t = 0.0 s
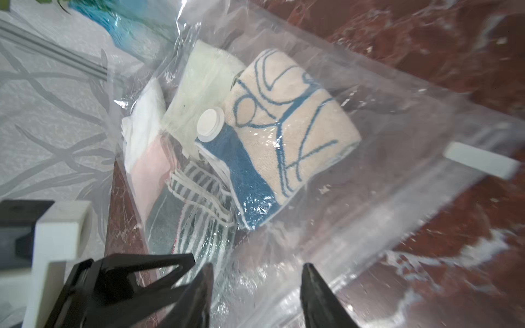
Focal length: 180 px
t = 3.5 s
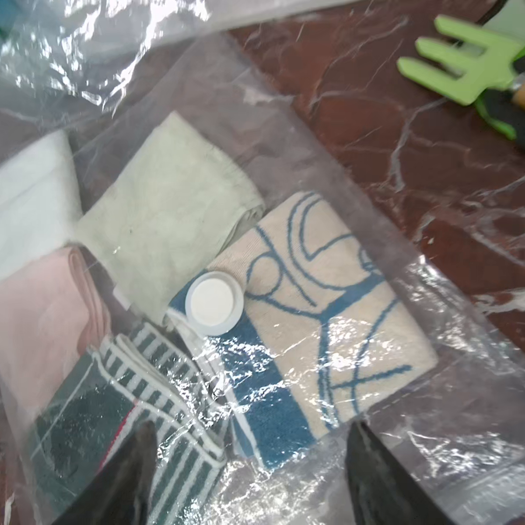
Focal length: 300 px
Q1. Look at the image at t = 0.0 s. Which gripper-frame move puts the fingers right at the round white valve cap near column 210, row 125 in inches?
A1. left: 3 inches, up: 1 inch, forward: 8 inches

